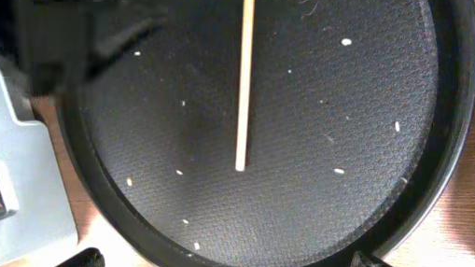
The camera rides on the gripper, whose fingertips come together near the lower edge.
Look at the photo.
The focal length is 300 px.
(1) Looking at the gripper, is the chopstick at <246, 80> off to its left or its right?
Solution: For the chopstick at <246, 80>, it's right.
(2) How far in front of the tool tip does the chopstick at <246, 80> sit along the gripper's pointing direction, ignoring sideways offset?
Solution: 0.177 metres in the pointing direction.
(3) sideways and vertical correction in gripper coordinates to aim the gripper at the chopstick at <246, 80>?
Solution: Move 0.016 metres to the right and 0.023 metres up.
